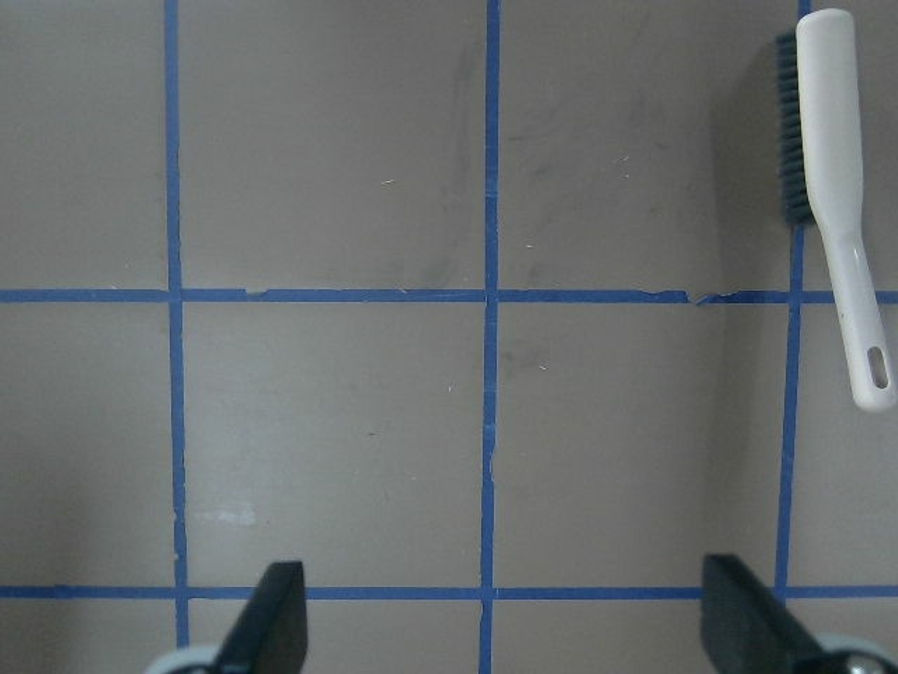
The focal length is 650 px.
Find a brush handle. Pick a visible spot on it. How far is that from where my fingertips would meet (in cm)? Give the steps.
Where the fingertips would meet: at (500, 573), depth ≈ 16.0 cm
Brush handle: at (867, 357), depth ≈ 43.3 cm
Ahead = object depth - fingertip depth = 43.3 - 16.0 = 27.3 cm
Right of the fingertips ≈ 26.6 cm
Down from the fingertips ≈ -4.6 cm
Straight-line distance = sqrt(ahead^2 + right^2 + down^2) = sqrt(27.3^2 + 26.6^2 + (-4.6)^2) = 38.4 cm
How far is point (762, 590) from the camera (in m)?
0.127
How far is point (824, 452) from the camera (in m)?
0.517
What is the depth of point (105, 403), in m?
0.509
